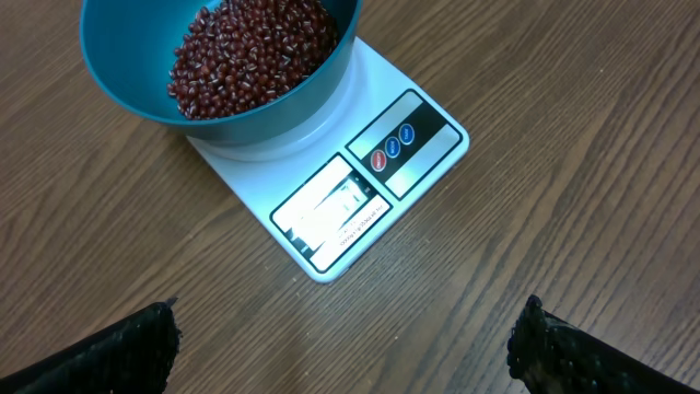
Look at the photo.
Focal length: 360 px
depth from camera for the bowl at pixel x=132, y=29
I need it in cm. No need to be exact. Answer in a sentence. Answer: The estimated depth of the bowl from the camera is 23 centimeters.
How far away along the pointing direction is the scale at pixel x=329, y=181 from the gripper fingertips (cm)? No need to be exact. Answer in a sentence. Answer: The approach-axis offset between the TCP and the scale is 16 centimeters.
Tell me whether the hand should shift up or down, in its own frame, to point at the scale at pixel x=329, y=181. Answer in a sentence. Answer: In the gripper's frame, the vertical direction toward the scale at pixel x=329, y=181 is down.
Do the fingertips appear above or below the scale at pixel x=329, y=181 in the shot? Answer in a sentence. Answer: In the shot, the fingertips are below the scale at pixel x=329, y=181.
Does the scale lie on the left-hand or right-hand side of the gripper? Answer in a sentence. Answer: The lateral correction needed for the scale is to the left.
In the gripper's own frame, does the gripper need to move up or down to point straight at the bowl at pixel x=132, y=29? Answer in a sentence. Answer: In the end effector's frame, the vertical direction toward the bowl at pixel x=132, y=29 is up.
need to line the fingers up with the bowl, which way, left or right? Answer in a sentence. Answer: In this image, the bowl sits on the gripper's left.
